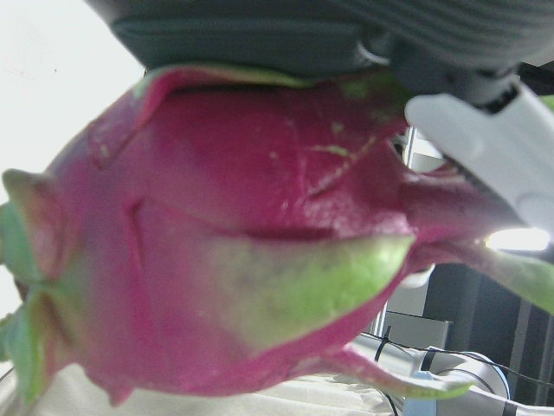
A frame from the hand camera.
depth of the pink dragon fruit at (242, 234): 0.092m.
range to the point at (136, 345): 0.097m.
the point at (217, 278) distance from lens: 0.091m.
distance from the point at (152, 270) to the pink dragon fruit at (242, 234): 0.023m.
the point at (170, 269) depth estimate: 0.091m.
the point at (152, 270) depth value: 0.092m.
depth to the point at (467, 166): 0.089m.
